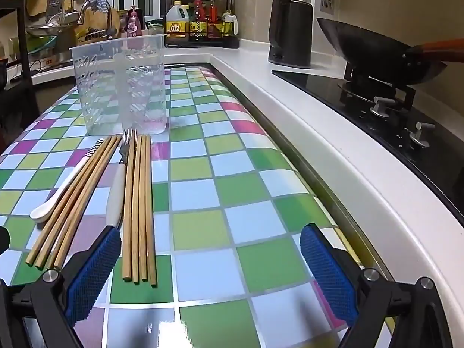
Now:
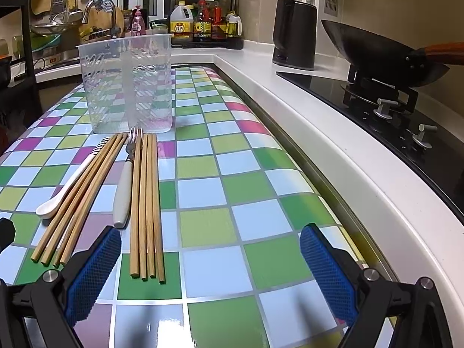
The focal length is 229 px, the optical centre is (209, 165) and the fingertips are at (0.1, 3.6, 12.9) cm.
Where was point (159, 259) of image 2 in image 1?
[151, 262]
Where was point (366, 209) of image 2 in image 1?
[362, 209]
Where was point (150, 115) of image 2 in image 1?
[144, 116]
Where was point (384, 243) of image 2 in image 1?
[379, 244]
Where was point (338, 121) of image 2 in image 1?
[334, 120]
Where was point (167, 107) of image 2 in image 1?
[161, 108]
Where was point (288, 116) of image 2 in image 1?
[283, 115]
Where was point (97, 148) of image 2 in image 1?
[91, 150]
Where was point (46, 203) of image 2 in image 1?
[40, 206]
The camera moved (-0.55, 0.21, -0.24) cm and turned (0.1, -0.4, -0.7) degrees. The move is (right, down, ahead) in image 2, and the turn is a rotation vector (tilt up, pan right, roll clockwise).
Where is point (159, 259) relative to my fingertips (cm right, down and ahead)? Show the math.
Same point in image 1: (151, 262)
Lens distortion: too large to triangulate
Estimated depth ~ 16.6 cm
Right of the camera ~ -3.9 cm
Down from the camera ~ 7.3 cm
Offset = (right, down, depth) - fingertips = (-3.9, 7.3, 16.6) - (0.1, 3.6, 12.9) = (-4.0, 3.7, 3.7) cm
Between the fingers? no
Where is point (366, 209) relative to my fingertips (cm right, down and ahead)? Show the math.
Same point in image 1: (362, 209)
Lens distortion: too large to triangulate
Estimated depth ~ 16.9 cm
Right of the camera ~ 14.2 cm
Down from the camera ~ 3.9 cm
Offset = (right, down, depth) - fingertips = (14.2, 3.9, 16.9) - (0.1, 3.6, 12.9) = (14.1, 0.3, 4.0) cm
Between the fingers? no
